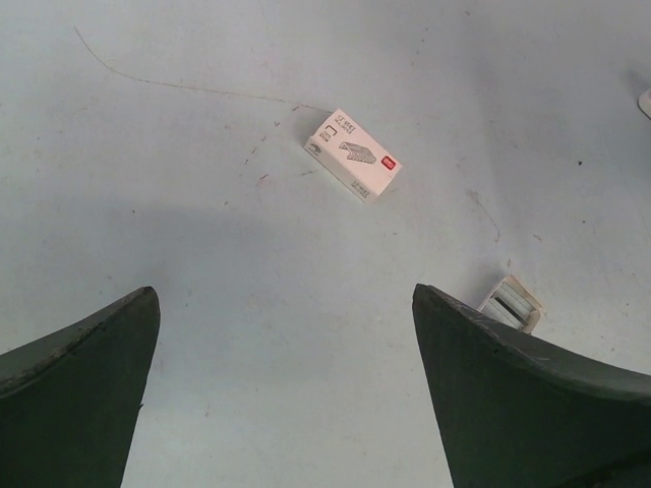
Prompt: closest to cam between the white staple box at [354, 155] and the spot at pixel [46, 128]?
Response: The spot at pixel [46, 128] is in front.

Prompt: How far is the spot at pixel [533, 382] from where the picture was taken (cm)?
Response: I'd say 8.0 cm.

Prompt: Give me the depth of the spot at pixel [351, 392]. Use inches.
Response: The spot at pixel [351, 392] sits about 9.1 in away.

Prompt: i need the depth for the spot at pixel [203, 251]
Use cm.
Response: 22.8 cm, roughly.

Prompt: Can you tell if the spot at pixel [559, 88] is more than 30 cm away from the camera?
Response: Yes.

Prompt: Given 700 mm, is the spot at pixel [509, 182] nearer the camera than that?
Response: Yes.

